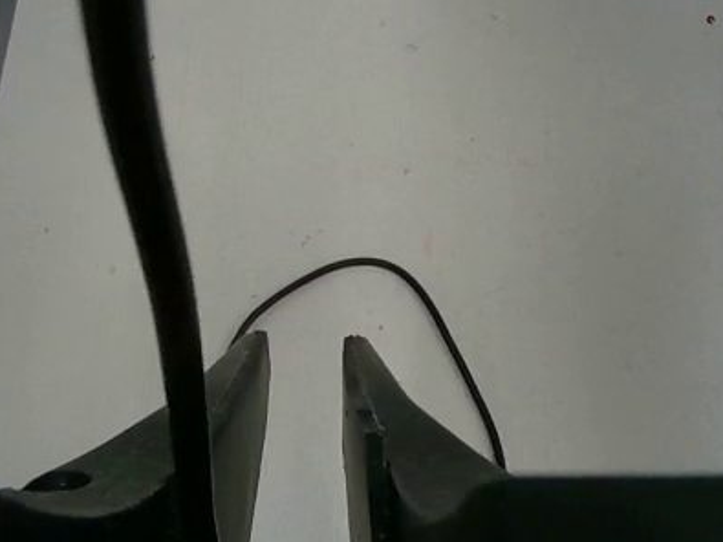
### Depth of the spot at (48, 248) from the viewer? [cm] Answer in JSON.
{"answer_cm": 31.9}

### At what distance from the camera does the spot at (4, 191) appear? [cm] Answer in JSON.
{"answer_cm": 32.8}

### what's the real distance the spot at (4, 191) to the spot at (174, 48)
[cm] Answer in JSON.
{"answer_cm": 10.7}

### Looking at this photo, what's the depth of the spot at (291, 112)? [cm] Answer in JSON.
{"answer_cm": 33.9}

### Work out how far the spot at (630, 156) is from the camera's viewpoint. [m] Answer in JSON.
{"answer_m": 0.329}

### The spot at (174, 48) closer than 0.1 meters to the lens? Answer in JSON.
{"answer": false}

